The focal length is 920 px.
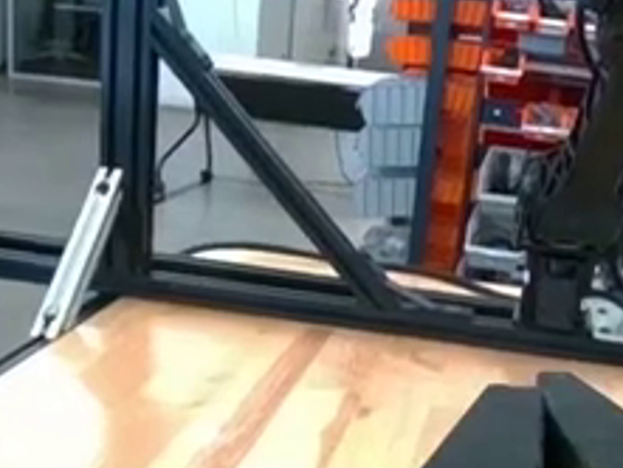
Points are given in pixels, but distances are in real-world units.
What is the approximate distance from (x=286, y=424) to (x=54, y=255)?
331 mm

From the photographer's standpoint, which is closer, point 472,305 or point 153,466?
point 153,466

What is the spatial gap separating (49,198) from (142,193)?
2875mm

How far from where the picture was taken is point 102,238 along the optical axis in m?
0.748

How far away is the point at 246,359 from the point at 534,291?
233 millimetres

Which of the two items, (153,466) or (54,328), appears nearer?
(153,466)

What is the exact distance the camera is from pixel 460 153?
98.82 inches

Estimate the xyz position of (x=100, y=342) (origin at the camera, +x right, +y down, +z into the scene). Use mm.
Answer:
(-150, 79, 691)

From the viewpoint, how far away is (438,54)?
248.1 cm

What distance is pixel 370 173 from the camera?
2798mm

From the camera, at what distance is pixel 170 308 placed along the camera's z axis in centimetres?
76.7

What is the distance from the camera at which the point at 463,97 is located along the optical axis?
8.108 ft

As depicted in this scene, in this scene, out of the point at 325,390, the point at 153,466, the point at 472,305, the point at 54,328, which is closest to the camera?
the point at 153,466

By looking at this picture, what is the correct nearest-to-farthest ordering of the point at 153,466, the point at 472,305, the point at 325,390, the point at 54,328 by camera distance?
1. the point at 153,466
2. the point at 325,390
3. the point at 54,328
4. the point at 472,305

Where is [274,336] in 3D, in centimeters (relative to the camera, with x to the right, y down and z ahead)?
(-2.6, 7.9, 71.7)

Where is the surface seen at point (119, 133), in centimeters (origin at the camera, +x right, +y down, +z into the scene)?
(-14.9, -8.0, 76.2)

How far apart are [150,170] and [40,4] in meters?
4.614

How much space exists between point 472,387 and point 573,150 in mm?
182

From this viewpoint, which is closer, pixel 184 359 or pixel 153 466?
pixel 153 466

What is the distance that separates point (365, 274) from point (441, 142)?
185.7 centimetres

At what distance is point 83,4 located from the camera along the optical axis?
16.359 ft

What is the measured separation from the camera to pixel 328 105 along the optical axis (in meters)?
3.588

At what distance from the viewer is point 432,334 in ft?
2.405
